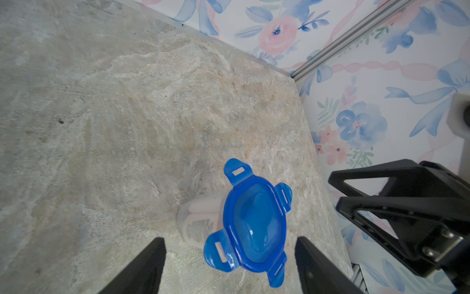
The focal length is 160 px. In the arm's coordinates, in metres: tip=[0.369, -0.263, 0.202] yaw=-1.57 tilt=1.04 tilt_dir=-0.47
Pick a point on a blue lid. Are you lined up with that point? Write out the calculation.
Blue lid: pixel (250, 238)
Spot straight below the gripper: (152, 233)
Offset right in the picture ≈ 0.054 m
Offset up in the picture ≈ -0.002 m
Picture right, in the arm's axes = (cos(yaw), sin(yaw)) = (cos(-1.57), sin(-1.57)) = (0.001, -1.000)
Picture up, in the arm's axes = (-sin(yaw), cos(yaw)) = (1.000, 0.001)
Move = offset right × picture right + offset up × picture up = 0.054 × (0.001, -1.000) + (-0.002) × (1.000, 0.001) = (-0.002, -0.054) m
Goal = tip + move = (0.369, -0.263) + (-0.002, -0.054) = (0.367, -0.317) m
Length of the move = √((-0.002)² + (-0.054)²) = 0.054 m
Lined up (within 0.02 m)? 0.054 ≥ 0.02, so no
